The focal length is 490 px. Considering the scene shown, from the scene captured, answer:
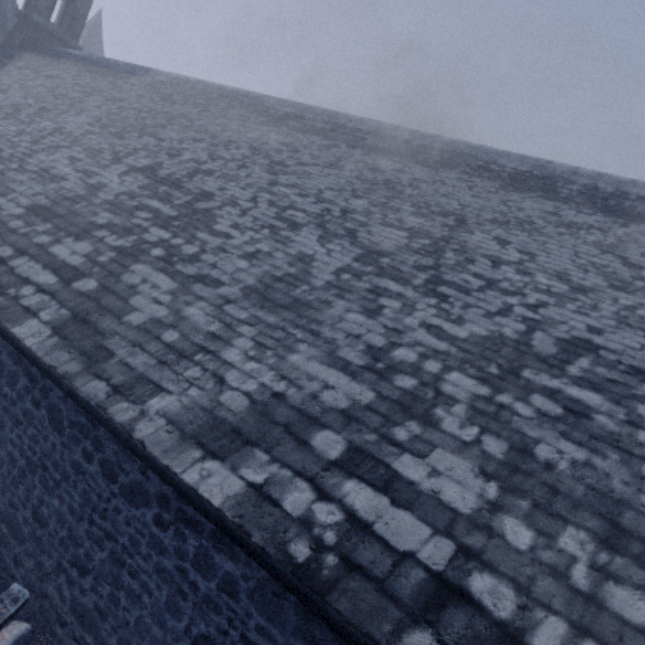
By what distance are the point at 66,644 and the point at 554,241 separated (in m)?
8.17

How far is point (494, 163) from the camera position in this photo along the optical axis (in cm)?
1012

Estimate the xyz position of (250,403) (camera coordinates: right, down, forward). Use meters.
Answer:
(-0.70, 0.83, 5.02)

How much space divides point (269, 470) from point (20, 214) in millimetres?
7312

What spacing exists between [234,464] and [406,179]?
738cm

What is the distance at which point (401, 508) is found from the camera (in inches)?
151

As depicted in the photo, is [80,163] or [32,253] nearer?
[32,253]

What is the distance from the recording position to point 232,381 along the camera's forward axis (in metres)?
5.31

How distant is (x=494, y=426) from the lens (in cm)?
443

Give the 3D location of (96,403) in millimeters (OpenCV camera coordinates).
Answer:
(-2243, 843, 5209)

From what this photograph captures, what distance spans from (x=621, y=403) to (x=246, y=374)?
3.91 m

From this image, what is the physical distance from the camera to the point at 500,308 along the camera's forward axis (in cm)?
606

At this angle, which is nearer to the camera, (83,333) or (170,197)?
(83,333)

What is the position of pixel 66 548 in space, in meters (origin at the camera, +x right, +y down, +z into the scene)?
(-2.70, 2.43, 5.39)

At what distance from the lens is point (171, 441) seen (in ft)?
15.4

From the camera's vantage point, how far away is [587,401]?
4577mm

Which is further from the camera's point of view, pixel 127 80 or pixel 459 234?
pixel 127 80

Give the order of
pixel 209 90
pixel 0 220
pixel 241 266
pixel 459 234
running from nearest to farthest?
pixel 241 266, pixel 459 234, pixel 0 220, pixel 209 90

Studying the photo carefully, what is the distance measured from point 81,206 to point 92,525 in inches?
235

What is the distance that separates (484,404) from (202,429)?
2.77 meters

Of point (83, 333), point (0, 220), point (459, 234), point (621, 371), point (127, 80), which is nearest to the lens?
point (621, 371)

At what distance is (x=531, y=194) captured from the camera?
915 centimetres

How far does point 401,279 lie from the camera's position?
22.4 ft
